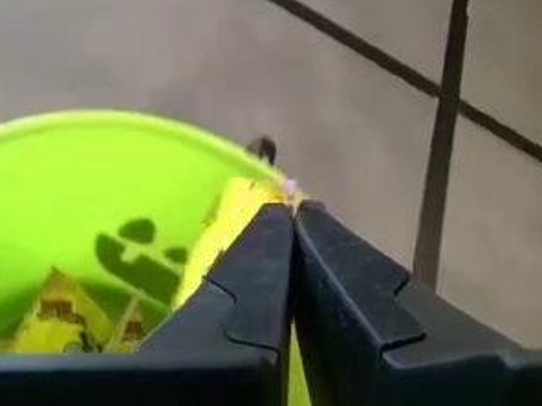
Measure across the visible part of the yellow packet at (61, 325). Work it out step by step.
Physical size ≈ 2.8 cm
Endpoints: (31, 308), (98, 346)
Size in the image = √((98 − 31)² + (346 − 308)²) = 77 px
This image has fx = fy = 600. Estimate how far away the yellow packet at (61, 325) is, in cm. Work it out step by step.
Depth = focal length × physical size / size in the image = 600 × 2.8 / 77 = 21.8 cm
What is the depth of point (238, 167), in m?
0.179
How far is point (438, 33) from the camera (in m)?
2.044
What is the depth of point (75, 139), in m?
0.166
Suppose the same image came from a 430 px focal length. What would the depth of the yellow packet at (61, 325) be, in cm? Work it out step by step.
Depth = focal length × physical size / size in the image = 430 × 2.8 / 77 = 15.6 cm
